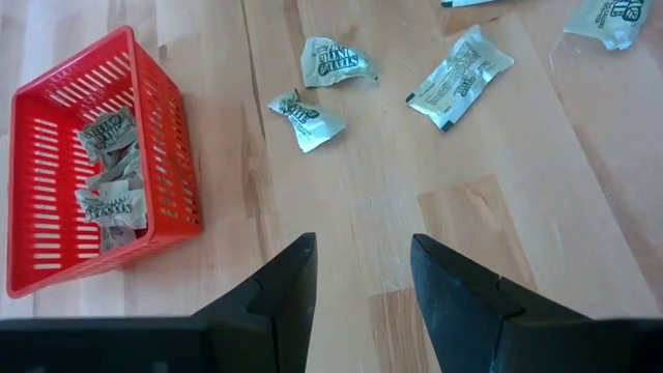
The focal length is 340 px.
how far is the red basket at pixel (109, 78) in front of gripper along the direction its pointing
I need it in centimetres.
approximately 16.3 cm
How much left-right adjustment before the fingers are lined up with the pale green packet at pixel (335, 62), in centimetres?
left 1.0 cm
wrist camera vertical offset from the gripper's centerline to the red basket
I need it in centimetres.
up 4.9 cm
How much do I need to move up or down, in my own frame, to center the gripper on the pale green packet at pixel (335, 62), in centimetres?
up 5.9 cm
Going 10 cm along the direction the fingers point: short of the pale green packet at pixel (335, 62) still? Write 1 for yes and 0 for no.
1
Find the left/right offset of the red basket relative to the tips of the gripper. I need it in centimetres.
left 17.8 cm
